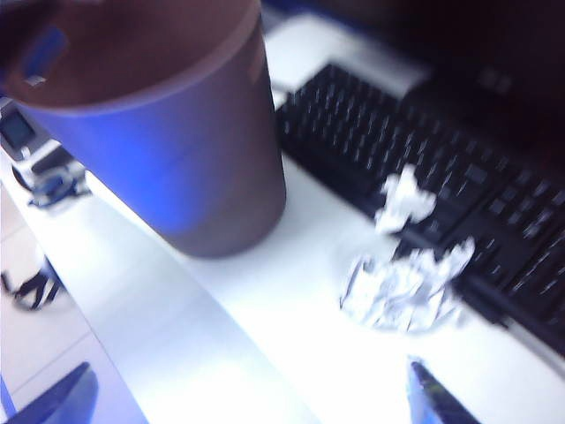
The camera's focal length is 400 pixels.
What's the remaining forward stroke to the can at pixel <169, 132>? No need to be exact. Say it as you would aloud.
two hundred five millimetres
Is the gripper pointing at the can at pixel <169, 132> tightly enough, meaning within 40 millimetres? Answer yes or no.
no
